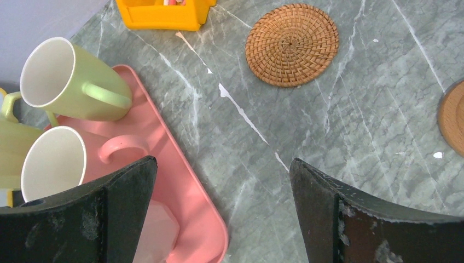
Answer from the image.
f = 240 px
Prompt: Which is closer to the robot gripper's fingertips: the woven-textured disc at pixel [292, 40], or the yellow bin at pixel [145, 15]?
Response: woven-textured disc

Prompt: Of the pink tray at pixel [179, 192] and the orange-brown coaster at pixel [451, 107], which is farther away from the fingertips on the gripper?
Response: orange-brown coaster

